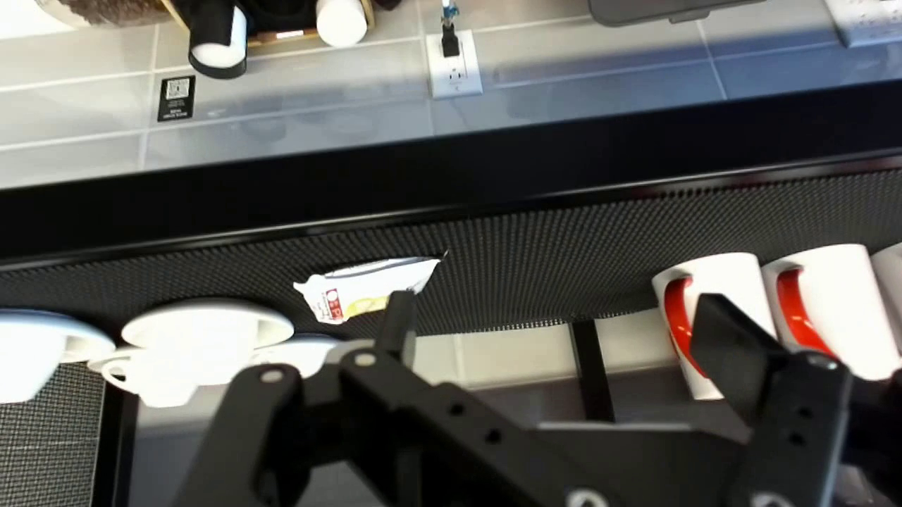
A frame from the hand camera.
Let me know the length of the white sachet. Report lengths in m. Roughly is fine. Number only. 0.08
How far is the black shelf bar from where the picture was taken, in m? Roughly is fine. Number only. 0.29
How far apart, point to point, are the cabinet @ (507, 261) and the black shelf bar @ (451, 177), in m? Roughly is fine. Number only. 0.10
